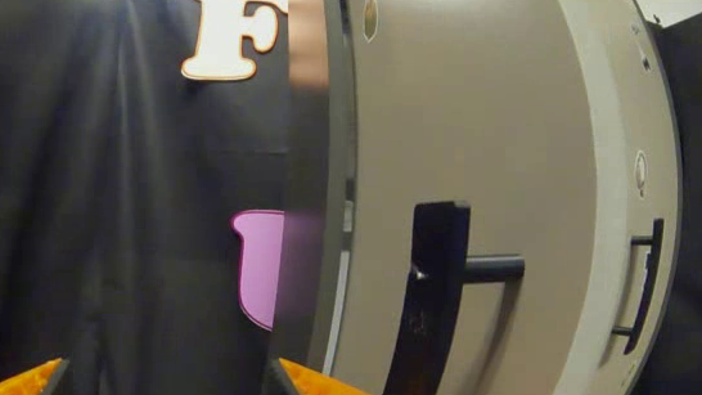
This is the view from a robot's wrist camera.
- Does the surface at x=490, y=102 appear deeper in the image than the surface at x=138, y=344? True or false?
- false
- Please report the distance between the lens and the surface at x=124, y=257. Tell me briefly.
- 78.2 cm.
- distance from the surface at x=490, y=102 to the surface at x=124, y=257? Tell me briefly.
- approx 84.4 cm
